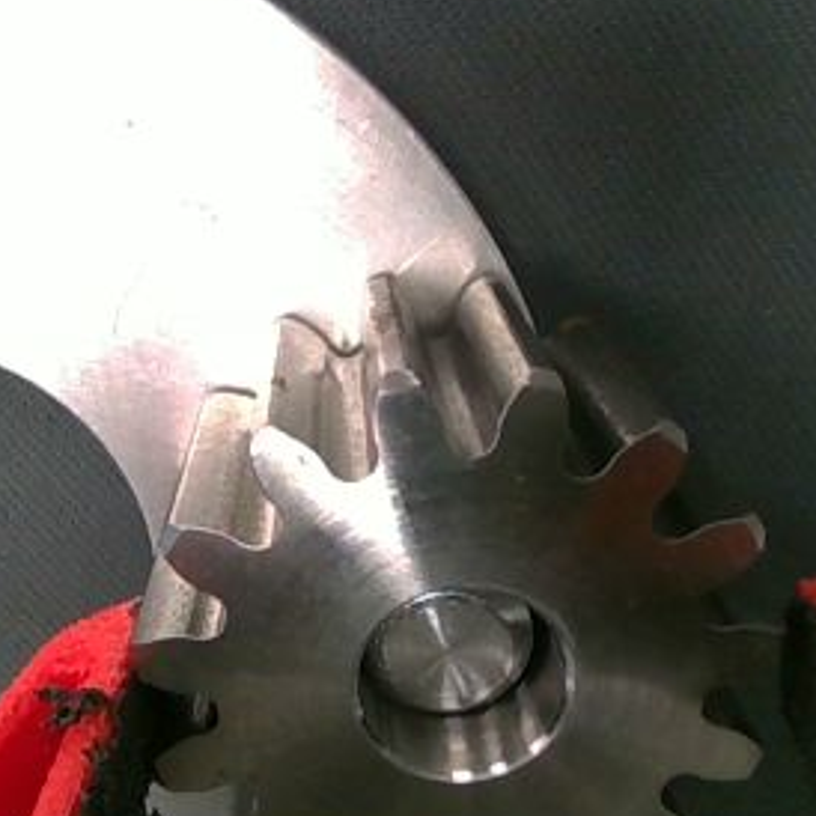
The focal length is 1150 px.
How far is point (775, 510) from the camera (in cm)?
12.7
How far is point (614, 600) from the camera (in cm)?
8.2
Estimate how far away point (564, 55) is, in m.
0.11
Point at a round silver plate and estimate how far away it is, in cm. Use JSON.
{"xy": [31, 141], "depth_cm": 10.6}
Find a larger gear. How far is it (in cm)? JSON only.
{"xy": [448, 638], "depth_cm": 8.9}
